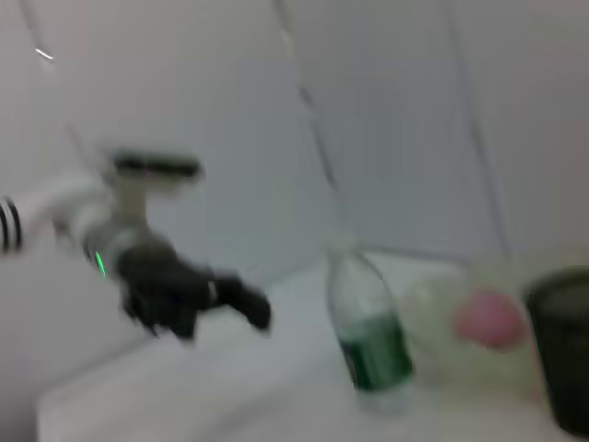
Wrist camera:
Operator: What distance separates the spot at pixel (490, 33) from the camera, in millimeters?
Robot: about 636mm
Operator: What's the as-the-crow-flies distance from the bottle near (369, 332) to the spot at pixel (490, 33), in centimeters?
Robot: about 38.0cm
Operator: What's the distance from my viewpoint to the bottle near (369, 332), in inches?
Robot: about 18.7in
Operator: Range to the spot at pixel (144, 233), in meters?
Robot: about 0.551m
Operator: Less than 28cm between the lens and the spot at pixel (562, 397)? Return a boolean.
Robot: false
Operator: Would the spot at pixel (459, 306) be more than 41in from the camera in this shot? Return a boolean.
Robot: false
